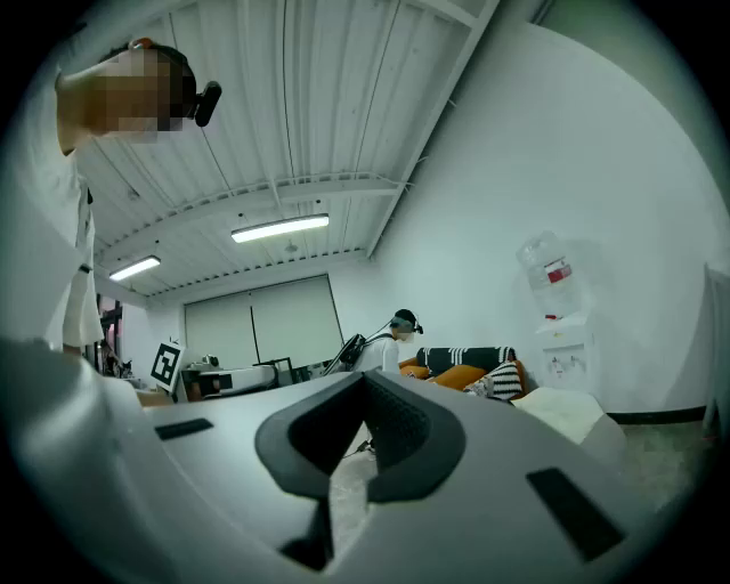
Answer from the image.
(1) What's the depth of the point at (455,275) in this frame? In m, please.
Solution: around 1.74 m
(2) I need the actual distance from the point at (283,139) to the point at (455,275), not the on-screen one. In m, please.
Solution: around 2.25 m
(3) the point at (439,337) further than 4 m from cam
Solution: no
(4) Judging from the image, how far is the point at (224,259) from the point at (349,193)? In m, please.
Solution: around 2.67 m
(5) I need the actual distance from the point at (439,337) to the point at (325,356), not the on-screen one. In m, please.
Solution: around 2.29 m
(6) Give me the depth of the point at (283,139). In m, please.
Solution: around 1.26 m
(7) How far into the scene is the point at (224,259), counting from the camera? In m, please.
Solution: around 2.71 m
